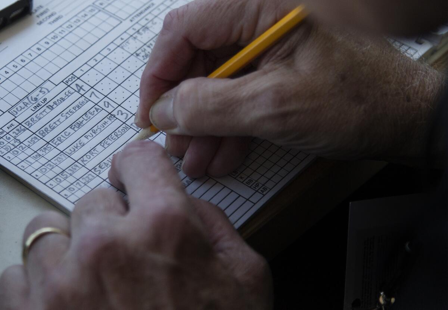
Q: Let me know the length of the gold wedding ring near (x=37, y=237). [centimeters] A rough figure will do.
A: approx. 2 centimeters
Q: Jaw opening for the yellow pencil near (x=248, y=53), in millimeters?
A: approx. 8 millimeters
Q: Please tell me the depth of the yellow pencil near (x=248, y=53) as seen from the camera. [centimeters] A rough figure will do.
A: approx. 41 centimeters
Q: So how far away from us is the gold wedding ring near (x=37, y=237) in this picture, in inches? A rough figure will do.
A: approx. 14 inches
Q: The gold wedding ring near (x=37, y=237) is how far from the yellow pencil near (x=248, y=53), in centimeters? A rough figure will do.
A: approx. 16 centimeters
